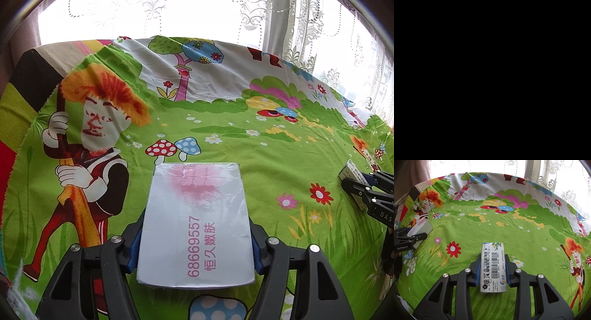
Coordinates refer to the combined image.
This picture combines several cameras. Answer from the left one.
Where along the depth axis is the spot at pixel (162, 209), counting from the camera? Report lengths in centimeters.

9.0cm

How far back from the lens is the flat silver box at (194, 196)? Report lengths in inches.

3.8in

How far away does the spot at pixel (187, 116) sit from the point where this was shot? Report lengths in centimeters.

22.3cm

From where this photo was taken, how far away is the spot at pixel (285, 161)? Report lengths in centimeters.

16.6cm

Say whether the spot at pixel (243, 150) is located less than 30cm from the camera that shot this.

Yes

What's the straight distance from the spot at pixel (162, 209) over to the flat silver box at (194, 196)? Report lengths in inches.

0.9in

